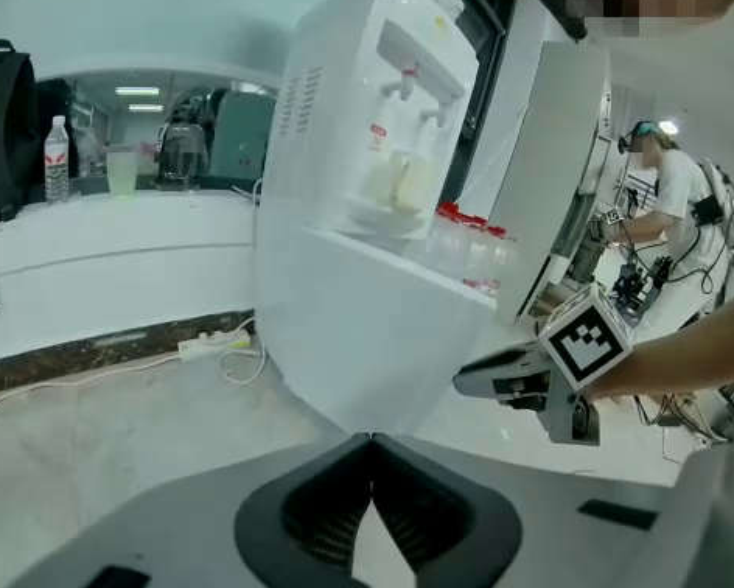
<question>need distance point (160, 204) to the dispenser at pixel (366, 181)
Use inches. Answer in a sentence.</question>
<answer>The vector from point (160, 204) to the dispenser at pixel (366, 181) has a length of 16.9 inches.</answer>
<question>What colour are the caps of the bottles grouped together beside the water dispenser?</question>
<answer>The caps are red.</answer>
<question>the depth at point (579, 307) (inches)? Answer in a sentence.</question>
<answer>The camera depth at point (579, 307) is 6.5 inches.</answer>
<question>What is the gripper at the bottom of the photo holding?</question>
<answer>Nothing</answer>
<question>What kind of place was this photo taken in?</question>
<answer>An indoor room, like a lab or office</answer>
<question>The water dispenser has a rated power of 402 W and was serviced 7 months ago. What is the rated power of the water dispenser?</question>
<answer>The water dispenser's rated power is 402 W.</answer>
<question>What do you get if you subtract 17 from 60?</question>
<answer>Subtracting 17 from 60 gives 43.</answer>
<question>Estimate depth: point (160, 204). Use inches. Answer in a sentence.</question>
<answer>In camera coordinates, point (160, 204) has a depth of 15.4 inches.</answer>
